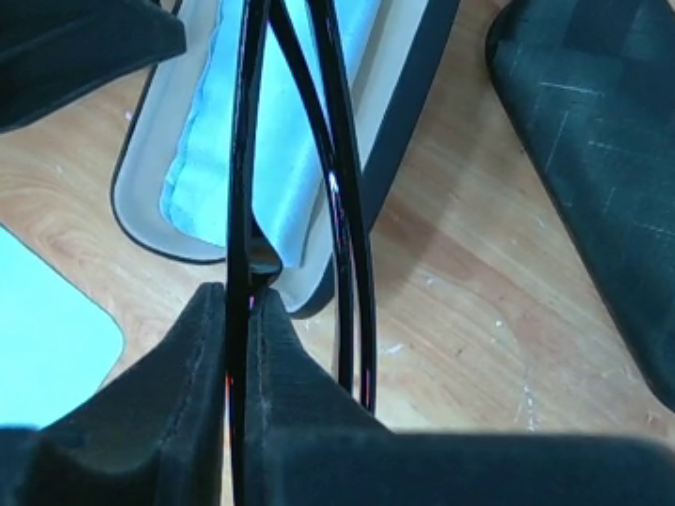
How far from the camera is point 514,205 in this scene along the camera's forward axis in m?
0.280

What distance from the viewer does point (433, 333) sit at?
286mm

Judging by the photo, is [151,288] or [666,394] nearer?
[666,394]

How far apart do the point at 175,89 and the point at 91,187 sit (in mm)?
58

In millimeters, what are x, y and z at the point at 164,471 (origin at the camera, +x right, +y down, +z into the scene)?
(-15, 18, 61)

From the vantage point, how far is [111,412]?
8.2 centimetres

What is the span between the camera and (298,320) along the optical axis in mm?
295

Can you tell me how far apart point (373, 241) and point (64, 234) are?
13.5 centimetres

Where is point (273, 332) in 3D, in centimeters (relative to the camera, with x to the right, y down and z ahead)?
(-1.0, 1.2, 11.7)

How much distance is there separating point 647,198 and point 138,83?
0.202 m

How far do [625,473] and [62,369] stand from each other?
0.312m

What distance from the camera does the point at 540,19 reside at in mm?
245

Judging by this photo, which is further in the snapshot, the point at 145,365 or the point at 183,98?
the point at 183,98

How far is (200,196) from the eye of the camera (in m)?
0.283

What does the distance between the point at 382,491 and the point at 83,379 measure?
0.304 m

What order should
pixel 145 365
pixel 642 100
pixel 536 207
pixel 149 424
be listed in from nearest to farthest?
pixel 149 424 → pixel 145 365 → pixel 642 100 → pixel 536 207

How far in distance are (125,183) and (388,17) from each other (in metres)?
0.128

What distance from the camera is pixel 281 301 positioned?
135mm

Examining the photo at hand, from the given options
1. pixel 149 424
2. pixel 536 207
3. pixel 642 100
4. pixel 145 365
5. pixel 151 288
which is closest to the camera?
pixel 149 424

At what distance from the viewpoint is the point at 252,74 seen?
0.479 ft

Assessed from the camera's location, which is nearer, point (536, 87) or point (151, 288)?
point (536, 87)

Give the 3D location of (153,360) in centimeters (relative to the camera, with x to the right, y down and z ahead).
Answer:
(-2.6, 1.5, 10.2)

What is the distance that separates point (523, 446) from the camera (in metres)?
0.035
